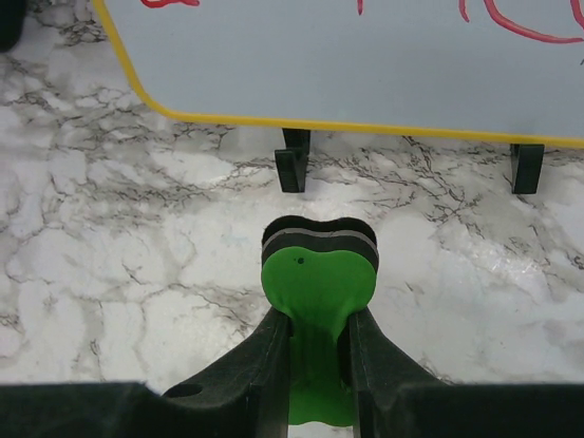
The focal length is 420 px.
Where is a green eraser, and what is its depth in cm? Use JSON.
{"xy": [317, 290], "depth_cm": 12.3}
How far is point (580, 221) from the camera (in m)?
0.26
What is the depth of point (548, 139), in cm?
23.4
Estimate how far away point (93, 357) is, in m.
0.34
